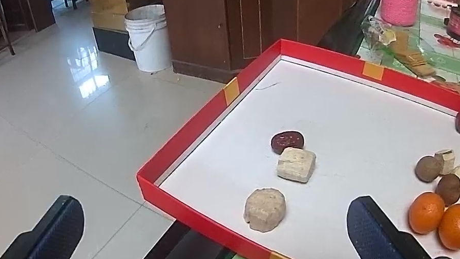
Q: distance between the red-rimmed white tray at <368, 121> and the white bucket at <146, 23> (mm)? 1718
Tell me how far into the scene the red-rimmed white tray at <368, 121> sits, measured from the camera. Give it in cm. 29.5
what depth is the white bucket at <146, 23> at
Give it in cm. 183.2
